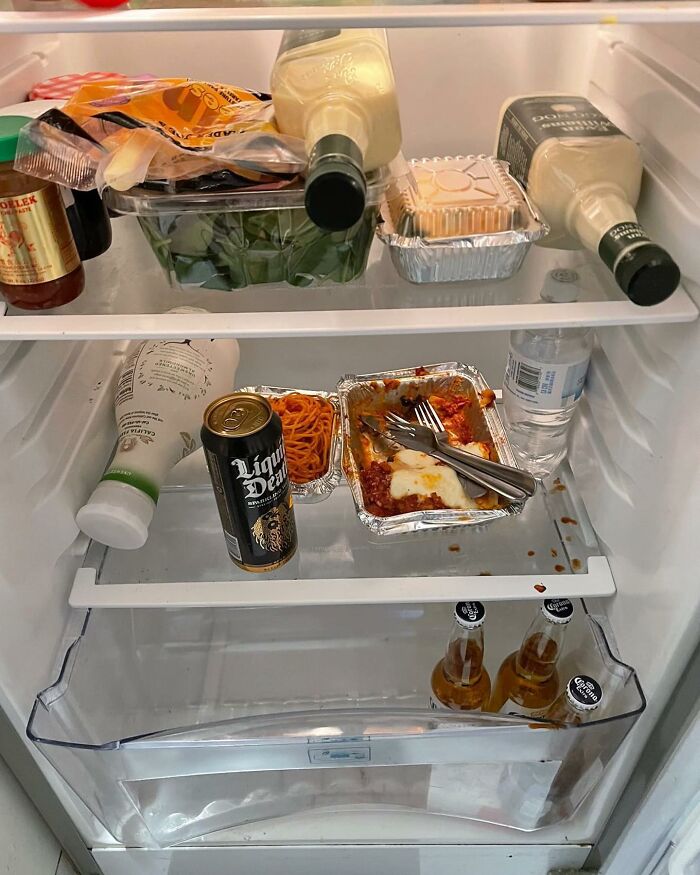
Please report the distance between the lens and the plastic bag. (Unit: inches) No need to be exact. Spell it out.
Thirty inches
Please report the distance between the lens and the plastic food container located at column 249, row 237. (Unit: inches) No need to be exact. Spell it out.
Thirty-three inches
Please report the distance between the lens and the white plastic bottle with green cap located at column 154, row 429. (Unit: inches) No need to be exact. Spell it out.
Thirty-nine inches
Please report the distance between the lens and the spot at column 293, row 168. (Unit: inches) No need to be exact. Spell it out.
Thirty-one inches
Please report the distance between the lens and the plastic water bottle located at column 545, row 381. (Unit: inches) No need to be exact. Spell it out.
Thirty-seven inches
